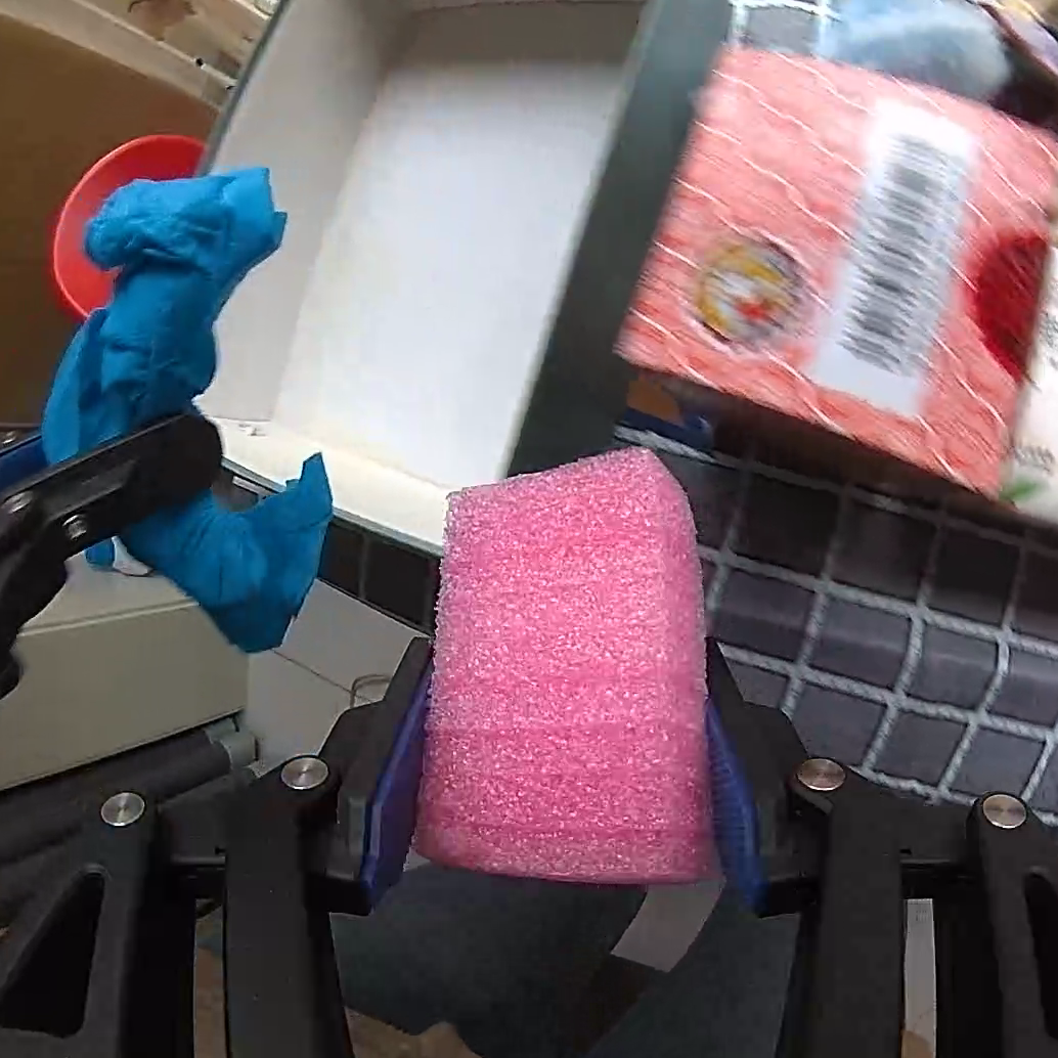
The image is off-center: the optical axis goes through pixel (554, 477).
Determine the 3D coordinates of the pink sponge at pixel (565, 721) in the camera frame, defined as x right, y down, z forward, and express them in cm.
Answer:
(0.0, 3.3, 8.7)
